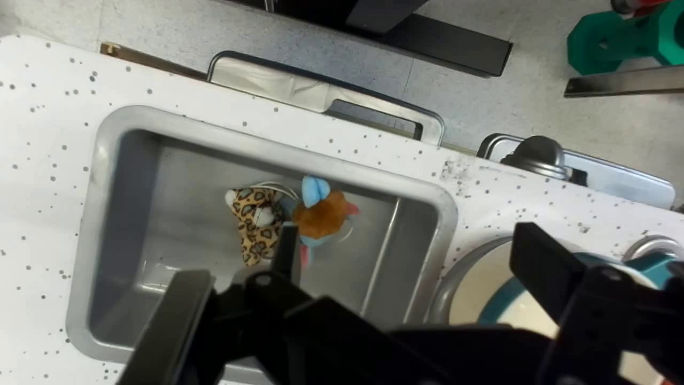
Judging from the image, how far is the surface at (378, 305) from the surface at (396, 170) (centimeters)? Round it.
around 14 centimeters
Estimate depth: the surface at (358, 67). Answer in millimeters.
around 815 millimeters
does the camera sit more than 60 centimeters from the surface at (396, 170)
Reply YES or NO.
NO
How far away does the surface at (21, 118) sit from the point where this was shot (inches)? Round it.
around 10 inches
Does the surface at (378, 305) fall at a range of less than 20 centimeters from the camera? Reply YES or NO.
NO
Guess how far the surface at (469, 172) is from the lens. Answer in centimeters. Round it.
around 28 centimeters
